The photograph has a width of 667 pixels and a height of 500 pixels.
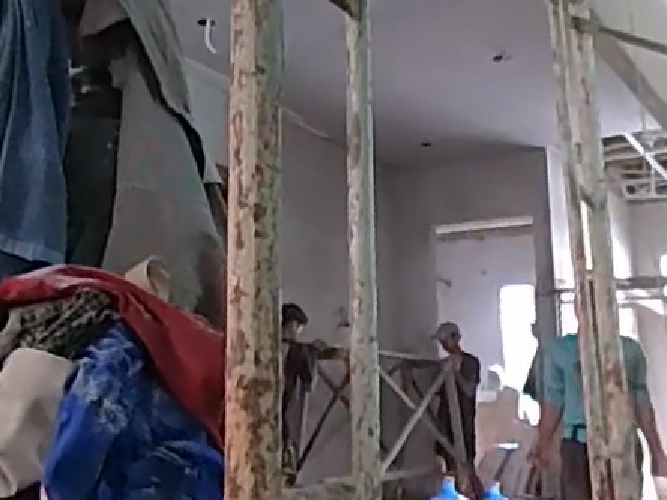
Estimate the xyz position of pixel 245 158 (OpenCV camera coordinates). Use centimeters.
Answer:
(-7.1, -7.4, 67.1)

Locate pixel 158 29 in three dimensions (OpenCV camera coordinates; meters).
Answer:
(-0.219, -0.276, 1.028)

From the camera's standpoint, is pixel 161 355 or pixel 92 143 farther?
pixel 92 143

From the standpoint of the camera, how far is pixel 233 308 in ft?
2.140

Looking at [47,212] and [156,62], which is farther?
[156,62]

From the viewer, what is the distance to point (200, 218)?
0.979m

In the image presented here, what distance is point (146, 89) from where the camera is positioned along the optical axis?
0.996 m

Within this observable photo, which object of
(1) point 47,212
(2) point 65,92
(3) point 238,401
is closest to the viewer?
(3) point 238,401

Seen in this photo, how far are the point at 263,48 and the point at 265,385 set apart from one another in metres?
0.272

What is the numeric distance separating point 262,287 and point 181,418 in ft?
0.528

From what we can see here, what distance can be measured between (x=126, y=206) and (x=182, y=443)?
312mm

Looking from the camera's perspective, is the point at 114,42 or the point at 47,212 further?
the point at 114,42

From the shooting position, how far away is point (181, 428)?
2.370ft

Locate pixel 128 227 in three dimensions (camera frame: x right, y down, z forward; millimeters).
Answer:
(-223, -24, 903)

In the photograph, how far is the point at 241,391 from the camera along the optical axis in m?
0.638

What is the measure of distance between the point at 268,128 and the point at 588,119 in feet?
4.311

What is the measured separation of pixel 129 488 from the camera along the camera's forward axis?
2.206 feet

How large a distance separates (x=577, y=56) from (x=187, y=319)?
1346mm

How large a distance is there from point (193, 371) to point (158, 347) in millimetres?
38

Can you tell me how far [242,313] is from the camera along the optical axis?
647mm

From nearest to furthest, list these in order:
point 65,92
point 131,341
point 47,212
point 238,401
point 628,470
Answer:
point 238,401, point 131,341, point 47,212, point 65,92, point 628,470

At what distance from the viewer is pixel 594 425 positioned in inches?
62.46

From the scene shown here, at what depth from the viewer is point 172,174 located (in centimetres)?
94.8
